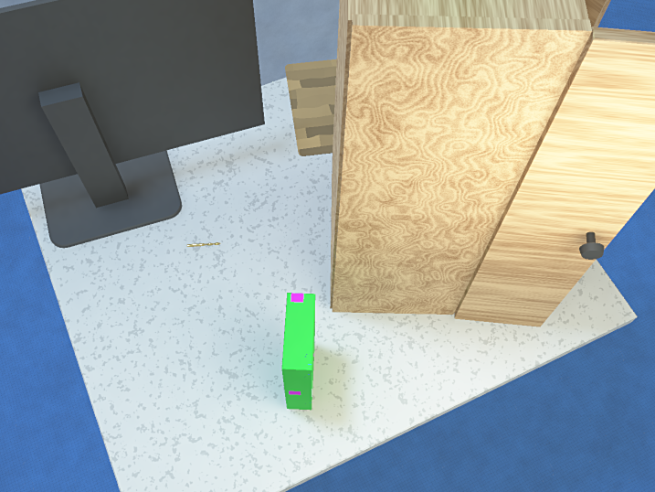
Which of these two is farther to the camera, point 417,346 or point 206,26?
point 417,346

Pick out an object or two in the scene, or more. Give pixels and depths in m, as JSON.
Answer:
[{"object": "monitor", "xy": [105, 95], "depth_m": 1.000}, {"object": "box", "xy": [299, 350], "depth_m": 0.879}]

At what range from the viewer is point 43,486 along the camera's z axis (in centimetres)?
188.5

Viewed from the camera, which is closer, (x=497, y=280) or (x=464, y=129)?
(x=464, y=129)

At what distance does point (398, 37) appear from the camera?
575 mm

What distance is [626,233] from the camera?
2265 millimetres

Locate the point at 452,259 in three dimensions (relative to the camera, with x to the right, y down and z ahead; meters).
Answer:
(0.166, 0.018, 0.941)

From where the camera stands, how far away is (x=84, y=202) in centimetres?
118.5

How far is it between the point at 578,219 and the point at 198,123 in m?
0.603

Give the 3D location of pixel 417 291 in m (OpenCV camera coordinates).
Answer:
(0.131, 0.066, 1.038)

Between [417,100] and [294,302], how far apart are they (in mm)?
355

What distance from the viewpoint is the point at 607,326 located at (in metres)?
1.115

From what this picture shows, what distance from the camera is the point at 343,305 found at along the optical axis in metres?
1.093

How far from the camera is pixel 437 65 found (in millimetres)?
604

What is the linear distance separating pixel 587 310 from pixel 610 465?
101.8 cm

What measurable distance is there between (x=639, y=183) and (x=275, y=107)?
0.724m

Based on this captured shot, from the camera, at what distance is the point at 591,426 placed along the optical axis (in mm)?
1987

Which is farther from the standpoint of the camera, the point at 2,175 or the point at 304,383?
the point at 2,175
